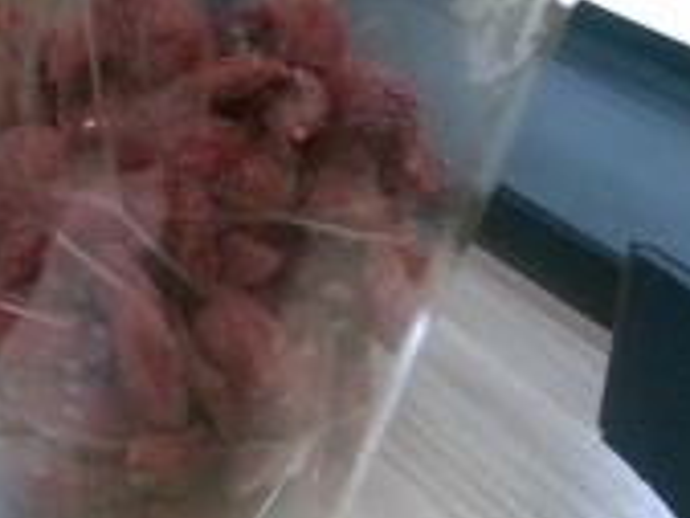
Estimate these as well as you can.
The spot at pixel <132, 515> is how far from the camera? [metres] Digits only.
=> 0.099
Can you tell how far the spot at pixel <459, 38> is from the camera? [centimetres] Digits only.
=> 7.7
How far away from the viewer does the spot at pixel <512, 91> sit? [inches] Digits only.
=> 3.5
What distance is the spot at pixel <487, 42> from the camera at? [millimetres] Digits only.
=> 80
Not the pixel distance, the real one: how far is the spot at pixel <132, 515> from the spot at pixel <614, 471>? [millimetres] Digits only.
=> 113
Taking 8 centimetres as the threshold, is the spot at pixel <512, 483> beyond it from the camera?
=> Yes.
